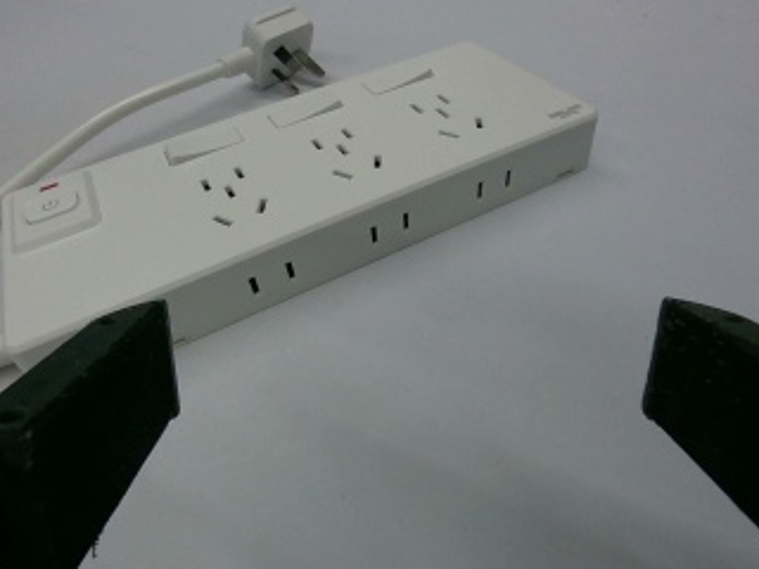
**Question:** Would nudging the camera rightward bring the power strip at pixel [233, 214] closer to the middle of the view?
**Answer:** no

**Question:** Is the power strip at pixel [233, 214] lost if only the right half of the frame is kept?
**Answer:** yes

